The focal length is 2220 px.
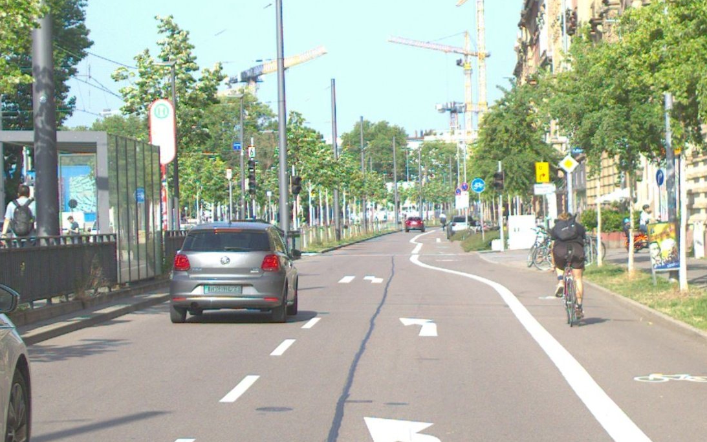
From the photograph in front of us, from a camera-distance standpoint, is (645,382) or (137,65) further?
(137,65)

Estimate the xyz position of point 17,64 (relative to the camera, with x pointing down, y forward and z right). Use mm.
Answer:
(-2128, 30359, -4598)

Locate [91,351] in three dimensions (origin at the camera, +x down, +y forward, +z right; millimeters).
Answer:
(1457, 24992, -2957)

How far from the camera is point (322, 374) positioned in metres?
21.2

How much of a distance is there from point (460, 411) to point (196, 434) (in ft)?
8.87

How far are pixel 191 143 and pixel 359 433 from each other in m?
32.1

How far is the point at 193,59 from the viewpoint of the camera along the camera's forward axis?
50587 millimetres

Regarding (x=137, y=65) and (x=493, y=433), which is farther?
(x=137, y=65)

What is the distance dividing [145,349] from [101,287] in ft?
27.4

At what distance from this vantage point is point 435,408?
17.8 m

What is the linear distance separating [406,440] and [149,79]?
1408 inches

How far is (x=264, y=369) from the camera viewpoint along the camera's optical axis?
72.6ft

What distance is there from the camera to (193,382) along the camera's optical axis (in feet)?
66.3

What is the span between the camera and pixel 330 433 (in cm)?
1581

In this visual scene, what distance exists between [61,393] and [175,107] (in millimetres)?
28743

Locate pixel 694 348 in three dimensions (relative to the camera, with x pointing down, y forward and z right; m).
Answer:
(1.45, 25.23, 3.88)

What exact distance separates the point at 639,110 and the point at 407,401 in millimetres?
29398

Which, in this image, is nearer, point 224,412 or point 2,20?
point 224,412

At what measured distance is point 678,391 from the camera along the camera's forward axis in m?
19.5

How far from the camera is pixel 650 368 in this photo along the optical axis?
72.3 ft

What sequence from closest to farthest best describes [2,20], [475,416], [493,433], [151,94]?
[493,433] → [475,416] → [2,20] → [151,94]

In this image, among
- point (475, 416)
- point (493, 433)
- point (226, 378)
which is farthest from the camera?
point (226, 378)

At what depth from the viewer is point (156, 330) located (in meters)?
29.5
